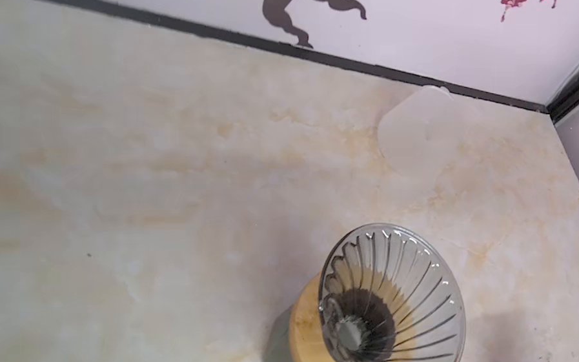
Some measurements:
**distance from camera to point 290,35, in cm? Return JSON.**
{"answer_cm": 61.9}

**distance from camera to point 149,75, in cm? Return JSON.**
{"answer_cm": 50.4}

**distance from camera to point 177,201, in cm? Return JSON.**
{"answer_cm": 44.4}

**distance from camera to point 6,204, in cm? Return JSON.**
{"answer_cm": 40.4}

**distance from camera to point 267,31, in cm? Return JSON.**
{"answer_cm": 60.6}

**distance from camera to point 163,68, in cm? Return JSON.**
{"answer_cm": 51.3}

